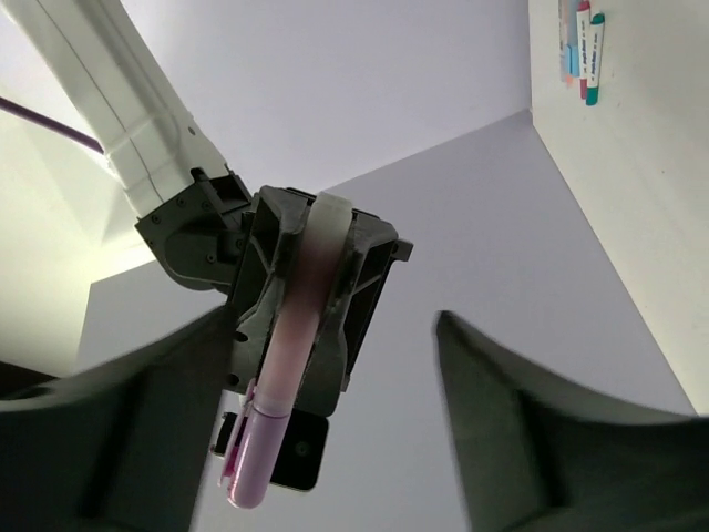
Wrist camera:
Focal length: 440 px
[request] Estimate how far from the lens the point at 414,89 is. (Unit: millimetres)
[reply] About 846 mm.
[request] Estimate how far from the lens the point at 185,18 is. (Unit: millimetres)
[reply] About 672 mm.
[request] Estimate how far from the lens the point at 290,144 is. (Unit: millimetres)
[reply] About 915 mm.
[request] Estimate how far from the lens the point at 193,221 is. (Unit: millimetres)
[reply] About 269 mm.
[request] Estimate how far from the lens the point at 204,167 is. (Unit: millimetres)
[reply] About 288 mm.
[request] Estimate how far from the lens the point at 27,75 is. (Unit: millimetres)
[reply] About 714 mm.
